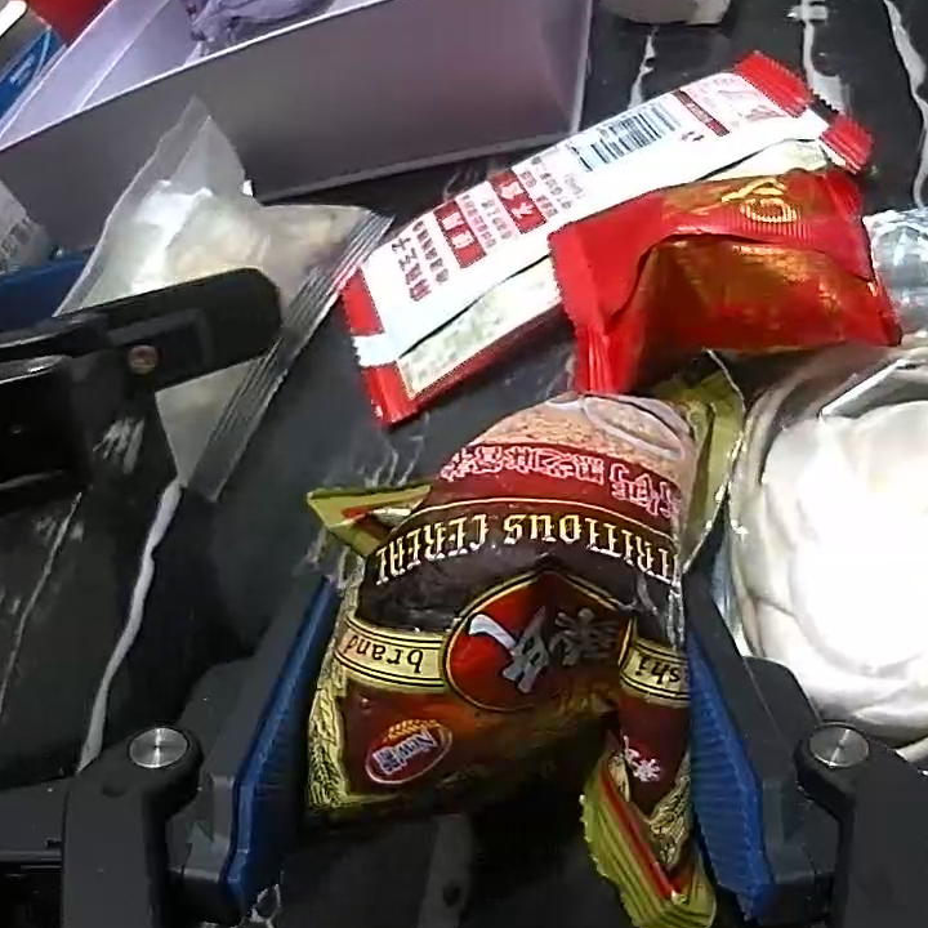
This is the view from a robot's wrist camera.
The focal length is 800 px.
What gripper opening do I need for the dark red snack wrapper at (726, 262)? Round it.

Looks like 0.03 meters.

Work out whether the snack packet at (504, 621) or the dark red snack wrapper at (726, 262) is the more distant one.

The dark red snack wrapper.

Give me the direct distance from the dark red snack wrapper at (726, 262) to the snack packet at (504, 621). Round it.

approx 0.08 meters

